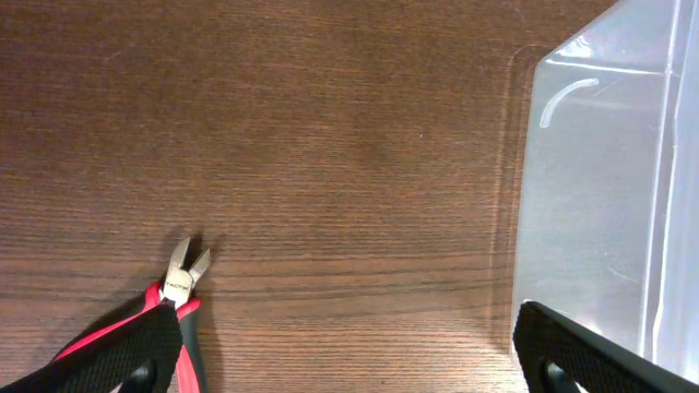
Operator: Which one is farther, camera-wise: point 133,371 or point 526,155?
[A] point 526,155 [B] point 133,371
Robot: A
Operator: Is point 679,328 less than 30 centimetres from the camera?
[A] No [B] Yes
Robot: B
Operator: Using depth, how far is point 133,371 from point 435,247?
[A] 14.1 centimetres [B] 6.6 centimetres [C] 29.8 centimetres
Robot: A
